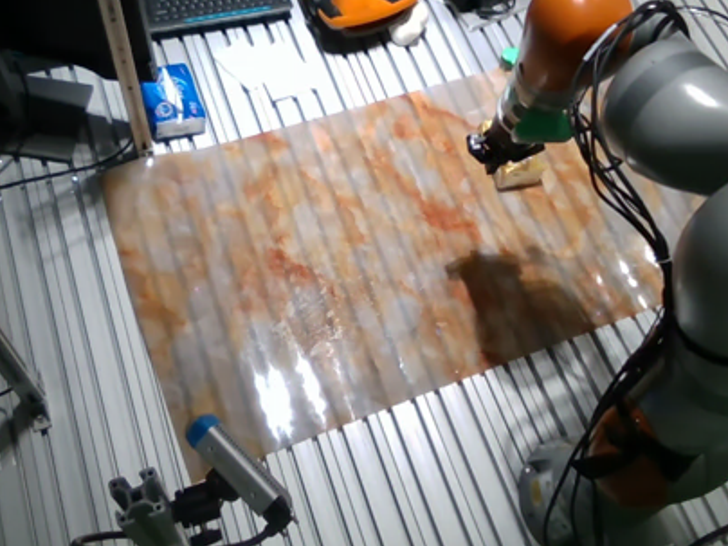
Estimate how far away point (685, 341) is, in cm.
83.1
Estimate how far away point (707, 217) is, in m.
0.71
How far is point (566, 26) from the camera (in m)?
0.94
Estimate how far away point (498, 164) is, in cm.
132.5
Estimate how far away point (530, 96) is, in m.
1.08
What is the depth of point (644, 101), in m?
0.83
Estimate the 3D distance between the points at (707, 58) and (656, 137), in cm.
10.4
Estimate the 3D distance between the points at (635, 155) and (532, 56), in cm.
23.2
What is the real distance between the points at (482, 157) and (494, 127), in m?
0.08
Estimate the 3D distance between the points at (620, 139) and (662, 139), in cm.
6.2
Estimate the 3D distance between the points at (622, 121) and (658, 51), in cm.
8.0
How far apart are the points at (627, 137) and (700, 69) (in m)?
0.09
